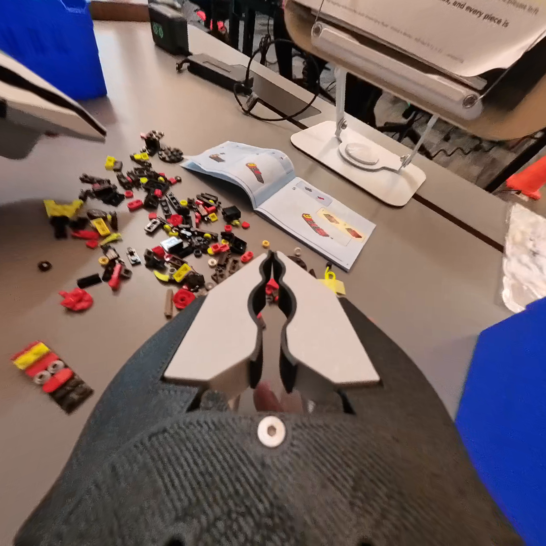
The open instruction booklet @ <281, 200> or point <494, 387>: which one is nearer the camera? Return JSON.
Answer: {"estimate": "point <494, 387>"}
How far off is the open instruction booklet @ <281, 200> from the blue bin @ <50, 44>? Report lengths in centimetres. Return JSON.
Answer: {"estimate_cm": 34}
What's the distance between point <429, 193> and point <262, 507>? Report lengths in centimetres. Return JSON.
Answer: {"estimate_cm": 49}
